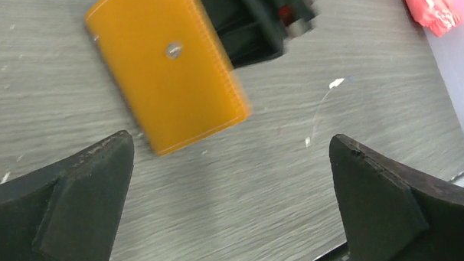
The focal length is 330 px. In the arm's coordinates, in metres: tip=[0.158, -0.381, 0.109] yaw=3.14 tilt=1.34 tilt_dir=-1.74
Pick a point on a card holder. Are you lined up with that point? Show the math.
Card holder: pixel (163, 53)
Where the gripper would land if it went straight down: (150, 176)
Gap right in the image ~ -0.024 m, after correcting for the viewing angle (in raw pixels, the point is right of the landing spot)
Gap up in the image ~ 0.054 m
Image right, in the arm's axes = (cos(yaw), sin(yaw)) = (cos(3.14), sin(3.14)) = (-1.000, 0.002)
Image up, in the arm's axes = (-sin(yaw), cos(yaw)) = (-0.002, -1.000)
Move = gap right * image right + gap up * image up = -0.024 * (-1.000, 0.002) + 0.054 * (-0.002, -1.000) = (0.024, -0.054) m
New position = tip + move = (0.158, -0.381) + (0.024, -0.054) = (0.182, -0.435) m
Length of the move = sqrt(0.024**2 + (-0.054)**2) = 0.059 m
Lined up (within 0.02 m)? 0.059 >= 0.02, so no
